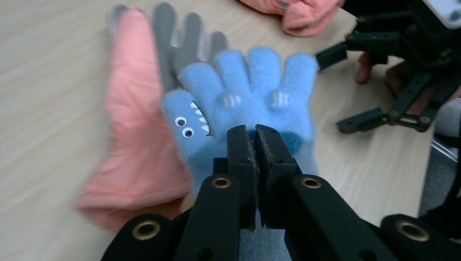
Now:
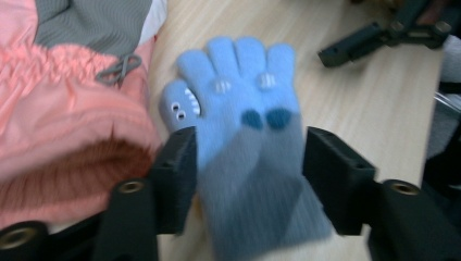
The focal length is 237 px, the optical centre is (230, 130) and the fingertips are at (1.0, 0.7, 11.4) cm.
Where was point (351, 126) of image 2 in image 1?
[361, 180]
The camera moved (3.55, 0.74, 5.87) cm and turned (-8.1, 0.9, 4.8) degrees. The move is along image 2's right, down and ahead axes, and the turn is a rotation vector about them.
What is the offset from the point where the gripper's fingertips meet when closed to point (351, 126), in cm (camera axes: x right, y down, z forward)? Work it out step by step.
Match in image 1: (361, 180)
Lens distortion: small
With the camera's turn undone = (361, 180) rotated by (8.1, -0.9, -4.8) degrees = (356, 135)
Disparity in y = 135 - 126 = 9 px, too small to triangulate
Estimated depth ≈ 17.2 cm
Right of the camera = (x - centre x) * depth / focal length = (351 - 230) * 17.2 / 237 = 8.8 cm
Down from the camera = (y - centre y) * depth / focal length = (126 - 130) * 17.2 / 237 = -0.3 cm
From the fingertips = (right, down, depth) - fingertips = (8.8, -0.3, 17.2) - (1.0, 0.7, 11.4) = (7.8, -1.0, 5.8) cm
Would closing now pinch that exact spot? no
